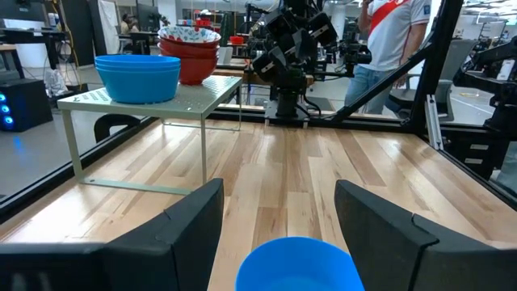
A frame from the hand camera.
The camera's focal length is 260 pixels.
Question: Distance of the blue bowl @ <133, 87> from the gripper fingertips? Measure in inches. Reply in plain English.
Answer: 13 in.

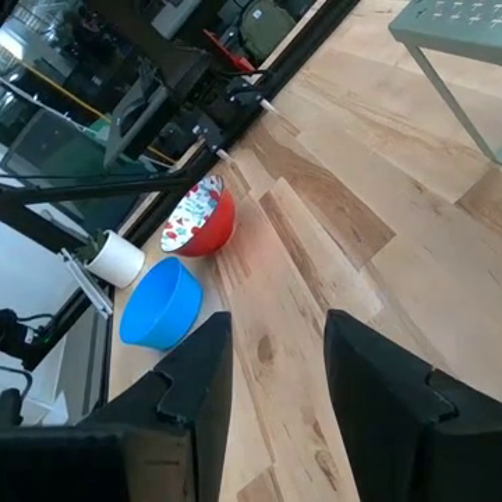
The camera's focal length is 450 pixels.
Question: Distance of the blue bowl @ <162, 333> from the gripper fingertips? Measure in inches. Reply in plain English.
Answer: 17 in.

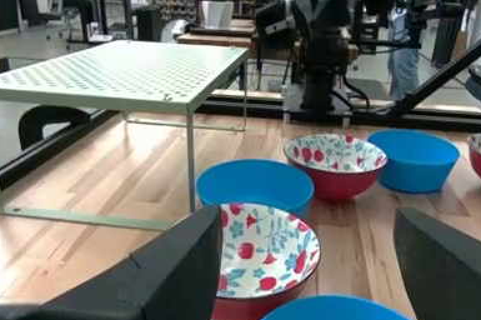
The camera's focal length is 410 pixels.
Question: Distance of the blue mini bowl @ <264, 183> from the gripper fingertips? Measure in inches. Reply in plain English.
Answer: 14 in.

